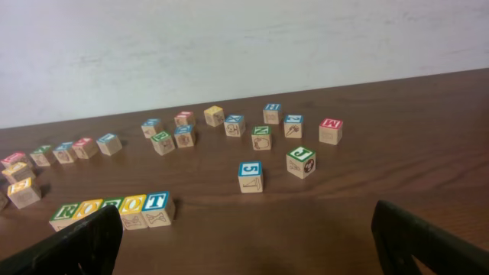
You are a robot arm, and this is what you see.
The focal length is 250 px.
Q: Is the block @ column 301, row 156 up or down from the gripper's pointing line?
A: down
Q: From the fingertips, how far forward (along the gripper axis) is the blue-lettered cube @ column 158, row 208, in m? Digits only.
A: 0.160
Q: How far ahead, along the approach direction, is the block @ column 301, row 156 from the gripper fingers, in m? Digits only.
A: 0.226
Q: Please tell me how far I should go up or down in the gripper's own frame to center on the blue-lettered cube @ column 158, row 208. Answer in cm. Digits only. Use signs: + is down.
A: 13.1
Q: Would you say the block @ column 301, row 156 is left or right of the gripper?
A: right
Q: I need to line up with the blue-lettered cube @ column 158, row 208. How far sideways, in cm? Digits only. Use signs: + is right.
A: -10.1
